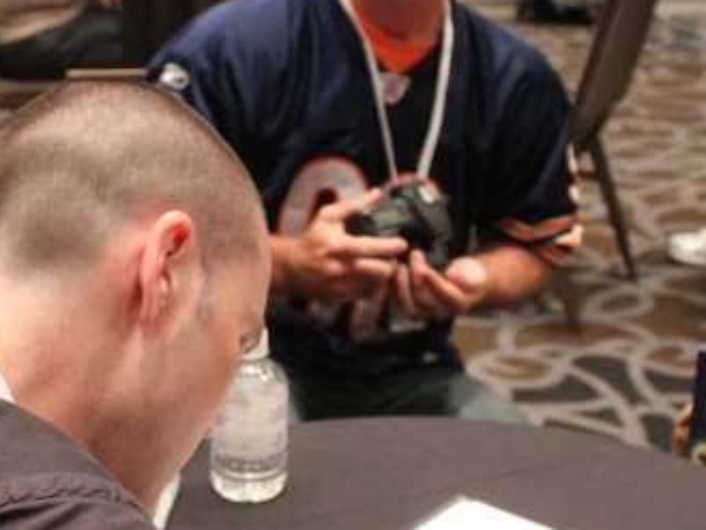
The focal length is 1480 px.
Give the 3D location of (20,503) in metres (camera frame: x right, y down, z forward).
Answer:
(-0.16, 0.11, 0.70)

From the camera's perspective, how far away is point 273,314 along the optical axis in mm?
2160

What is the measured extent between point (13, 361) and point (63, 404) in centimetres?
4

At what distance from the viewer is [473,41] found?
2.17 m

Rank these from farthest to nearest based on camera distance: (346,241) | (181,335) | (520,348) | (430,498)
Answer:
(520,348) > (346,241) > (430,498) > (181,335)

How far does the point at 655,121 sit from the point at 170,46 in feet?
13.5

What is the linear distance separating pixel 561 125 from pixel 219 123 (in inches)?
19.7

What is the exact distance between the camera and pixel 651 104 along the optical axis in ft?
20.5

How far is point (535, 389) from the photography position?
3.49 meters

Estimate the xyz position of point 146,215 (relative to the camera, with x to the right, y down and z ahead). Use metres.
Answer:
(-0.13, -0.03, 0.90)

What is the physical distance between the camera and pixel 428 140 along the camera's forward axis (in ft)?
6.89

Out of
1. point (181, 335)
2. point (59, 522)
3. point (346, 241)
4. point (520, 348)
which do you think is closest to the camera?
point (59, 522)

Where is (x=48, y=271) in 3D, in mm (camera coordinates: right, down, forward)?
(-181, 4, 873)

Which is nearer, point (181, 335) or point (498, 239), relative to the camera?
point (181, 335)

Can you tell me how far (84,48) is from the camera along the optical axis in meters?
4.27

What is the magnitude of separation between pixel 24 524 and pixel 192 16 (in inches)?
134

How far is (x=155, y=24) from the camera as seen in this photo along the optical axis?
406 cm

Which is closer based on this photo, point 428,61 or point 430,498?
point 430,498

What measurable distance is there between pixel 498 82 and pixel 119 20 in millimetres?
2447

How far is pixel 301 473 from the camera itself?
1551 mm

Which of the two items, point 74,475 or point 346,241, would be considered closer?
point 74,475

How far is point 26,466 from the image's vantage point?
735mm

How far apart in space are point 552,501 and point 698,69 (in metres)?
5.68
